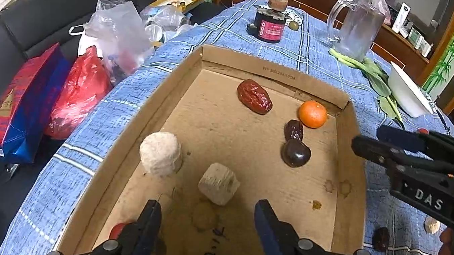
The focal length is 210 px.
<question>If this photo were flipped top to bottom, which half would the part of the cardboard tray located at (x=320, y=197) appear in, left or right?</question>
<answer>Right.</answer>
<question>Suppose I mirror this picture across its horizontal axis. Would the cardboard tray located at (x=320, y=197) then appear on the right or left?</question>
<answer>Right.</answer>
